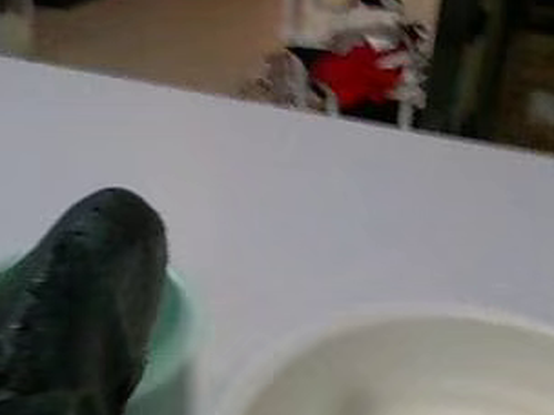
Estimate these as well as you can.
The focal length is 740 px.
### Tell me whether the surface at column 394, row 330 is closer to the camera than the surface at column 146, row 301. Format: JSON
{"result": false}

### Estimate the distance from the camera to the surface at column 545, row 346. Answer in m. Round it. Format: JSON
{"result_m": 0.26}

### Distance, the surface at column 394, row 330 to the surface at column 378, row 410? Answer in m. Round it. Format: JSON
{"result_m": 0.03}

### How far is the surface at column 312, row 397 from me, looking through this camera? Answer in m. Round it. Format: JSON
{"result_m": 0.25}

### In this photo, does the surface at column 509, row 348 lie less than 0.1 m from the point the shot was taken from? Format: JSON
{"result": false}

### Please tell me the depth of the surface at column 378, row 410 as seen from the camera. Answer in m. Round it. Format: JSON
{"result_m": 0.27}

### How far does the surface at column 312, row 397 sit from the surface at column 545, row 346? Answer in m. Round it. Format: JSON
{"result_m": 0.08}

### What's the 3D distance the surface at column 146, row 301 to the surface at column 509, row 348? Answer in m. Round it. Format: JSON
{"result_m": 0.20}

